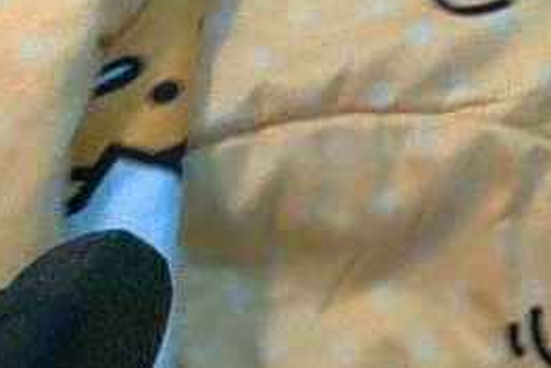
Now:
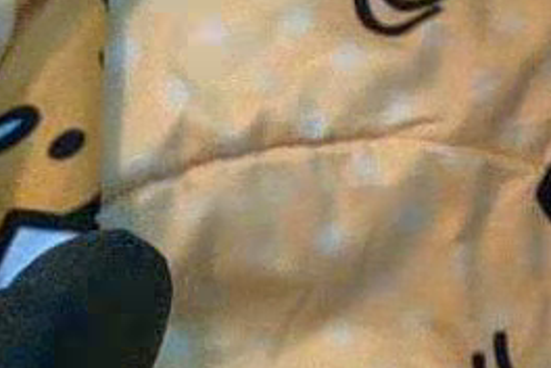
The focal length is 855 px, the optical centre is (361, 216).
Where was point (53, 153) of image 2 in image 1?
[153, 99]
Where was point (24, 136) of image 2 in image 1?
[128, 80]
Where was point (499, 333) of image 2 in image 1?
[536, 308]
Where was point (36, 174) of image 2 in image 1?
[136, 115]
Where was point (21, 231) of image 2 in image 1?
[117, 163]
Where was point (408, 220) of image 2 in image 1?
[459, 192]
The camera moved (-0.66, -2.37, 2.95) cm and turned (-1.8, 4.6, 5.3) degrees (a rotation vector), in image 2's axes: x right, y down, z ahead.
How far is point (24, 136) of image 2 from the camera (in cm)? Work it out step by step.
Same point in image 1: (128, 80)
Lens distortion: small
Without the rotation = (128, 80) rotated by (1.8, -4.6, -5.3) degrees = (38, 74)
Parallax in y = 74 - 136 = -62 px
Pixels from centre = 74 - 216 = -142 px
Depth = (focal length × move down - pixels from centre × move ahead) / parallax = (855 × (-2.37) - (-142) × 2.95) / (-62) = (-2026.35 - (-418.9)) / (-62) = -1607.45 / (-62) = 25.9 cm
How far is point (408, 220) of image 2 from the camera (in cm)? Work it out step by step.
Same point in image 1: (459, 192)
Lens distortion: small
Without the rotation = (459, 192) rotated by (1.8, -4.6, -5.3) degrees = (386, 160)
Parallax in y = 160 - 220 = -60 px
Pixels from centre = 160 - 216 = -56 px
Depth = (focal length × move down - pixels from centre × move ahead) / parallax = (855 × (-2.37) - (-56) × 2.95) / (-60) = (-2026.35 - (-165.2)) / (-60) = -1861.15 / (-60) = 31.0 cm
